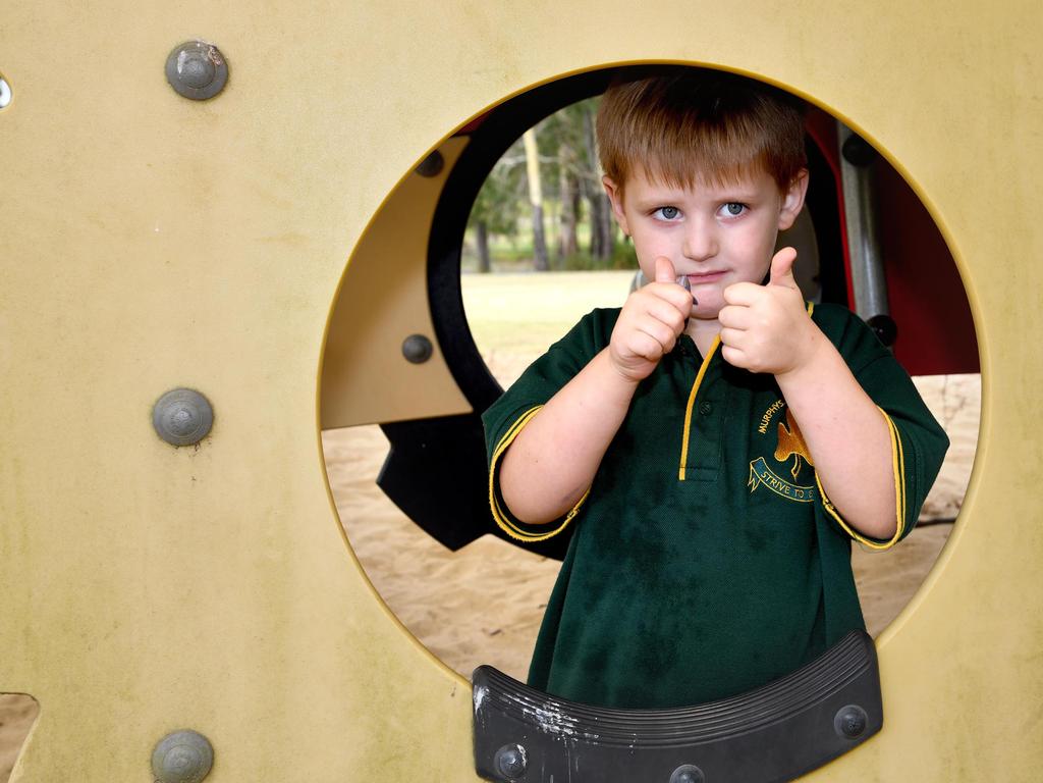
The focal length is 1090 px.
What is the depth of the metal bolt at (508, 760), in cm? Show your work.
Endpoints: (511, 743), (510, 781)
Actual size: about 2.7 cm
Size in pixels = sqrt((511 - 510)^2 + (781 - 743)^2) = 38 px
Depth = focal length * actual size / size in pixels = 1090 * 2.7 / 38 = 77.4 cm
